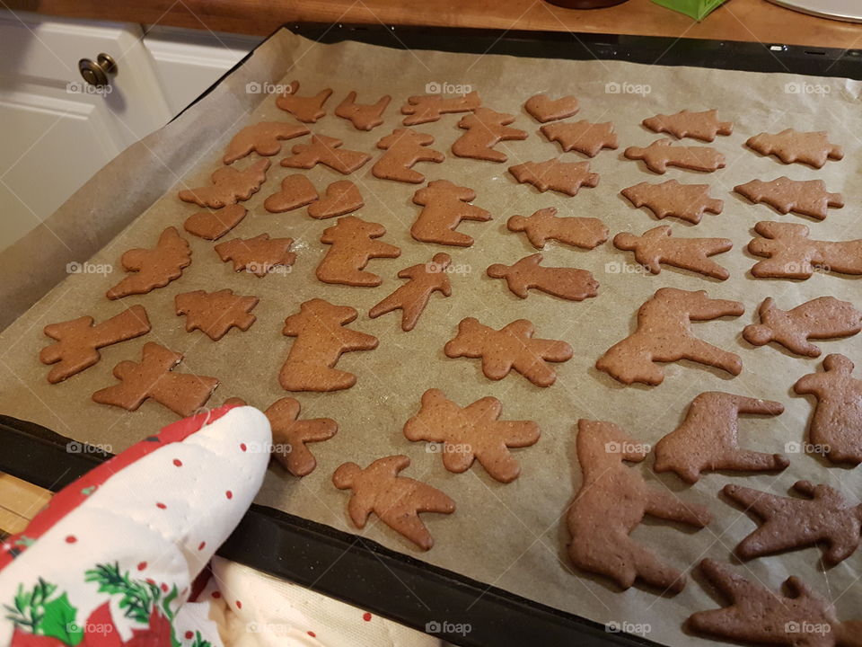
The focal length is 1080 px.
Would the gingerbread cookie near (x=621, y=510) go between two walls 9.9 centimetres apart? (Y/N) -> Y
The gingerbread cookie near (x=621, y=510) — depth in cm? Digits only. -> 39.9
